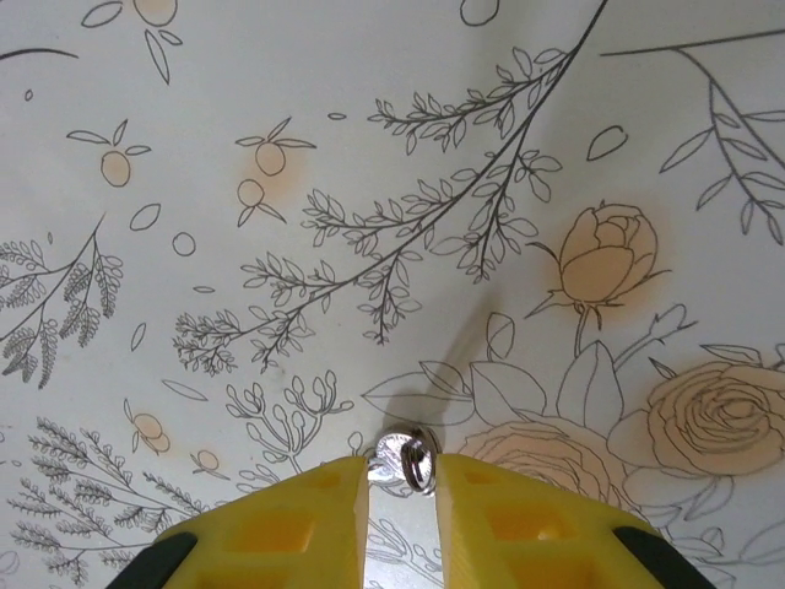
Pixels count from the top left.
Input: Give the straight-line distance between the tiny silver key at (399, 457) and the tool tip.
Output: That's about 2.2 centimeters.
